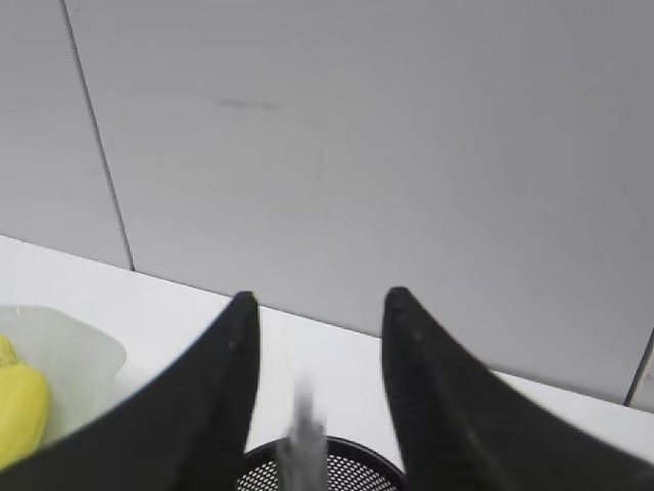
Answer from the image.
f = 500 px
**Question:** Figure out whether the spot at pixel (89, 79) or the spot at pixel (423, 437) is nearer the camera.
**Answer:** the spot at pixel (423, 437)

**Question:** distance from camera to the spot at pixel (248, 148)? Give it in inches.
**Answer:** 13.5 in

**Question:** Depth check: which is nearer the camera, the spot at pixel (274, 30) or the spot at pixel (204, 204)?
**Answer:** the spot at pixel (274, 30)

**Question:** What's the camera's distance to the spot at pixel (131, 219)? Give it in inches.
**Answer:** 16.4 in

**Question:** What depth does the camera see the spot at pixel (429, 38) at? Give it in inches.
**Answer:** 10.6 in

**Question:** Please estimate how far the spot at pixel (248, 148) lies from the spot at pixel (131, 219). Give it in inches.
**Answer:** 5.5 in

